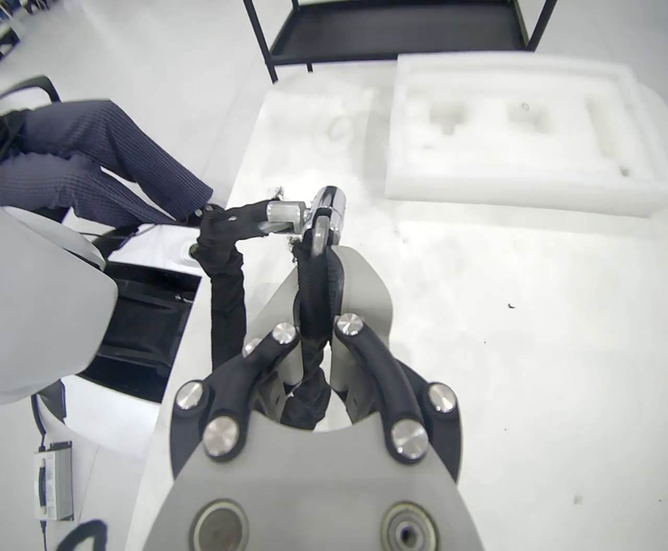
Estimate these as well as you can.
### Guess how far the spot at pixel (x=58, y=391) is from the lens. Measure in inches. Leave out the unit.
23.7

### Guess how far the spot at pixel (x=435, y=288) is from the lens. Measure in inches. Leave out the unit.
10.2

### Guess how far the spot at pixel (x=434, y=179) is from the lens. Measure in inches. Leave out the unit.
10.3

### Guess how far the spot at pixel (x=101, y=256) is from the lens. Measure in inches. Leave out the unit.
16.5

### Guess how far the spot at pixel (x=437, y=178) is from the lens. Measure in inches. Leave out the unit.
10.2

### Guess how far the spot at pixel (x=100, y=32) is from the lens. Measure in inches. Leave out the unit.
82.6

